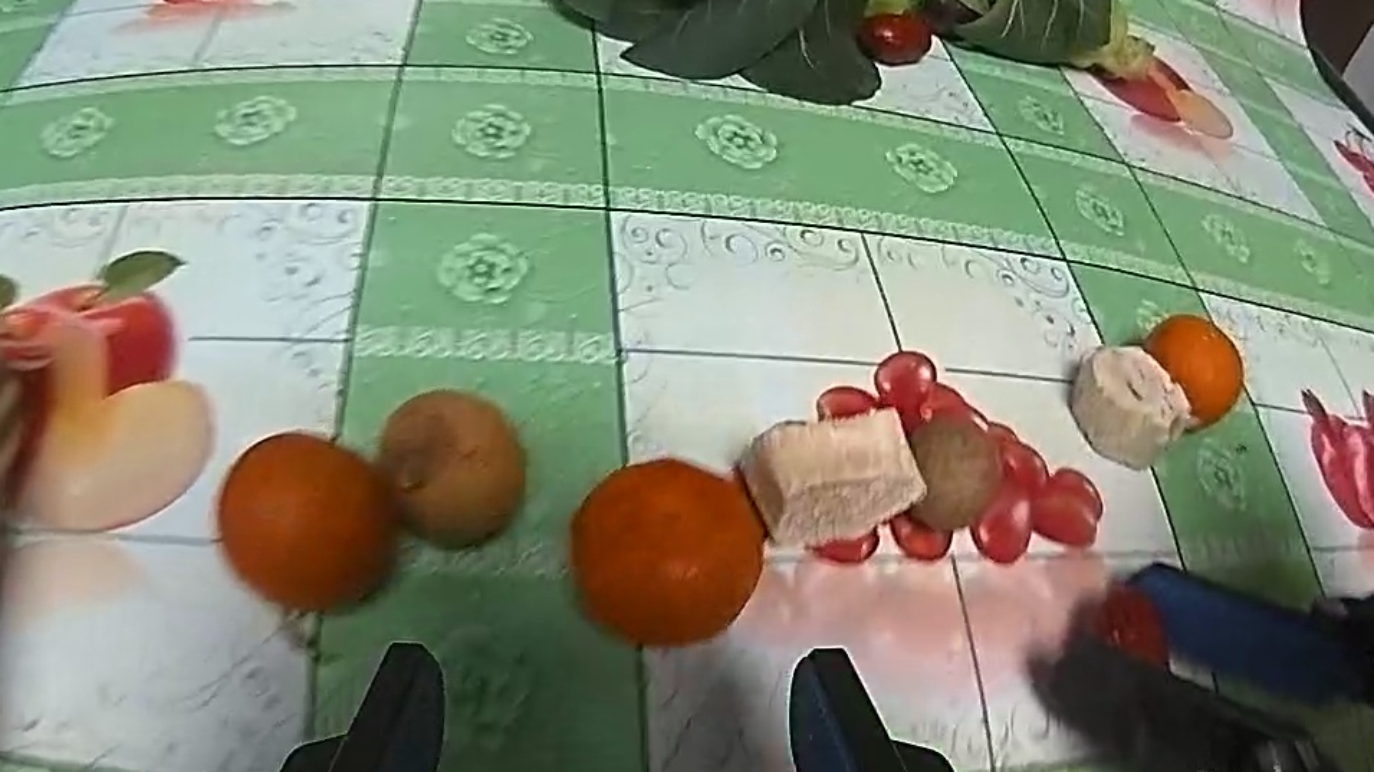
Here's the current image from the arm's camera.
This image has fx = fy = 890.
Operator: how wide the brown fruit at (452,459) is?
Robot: Something like 23 millimetres.
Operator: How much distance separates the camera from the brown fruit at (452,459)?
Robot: About 148 millimetres from the camera.
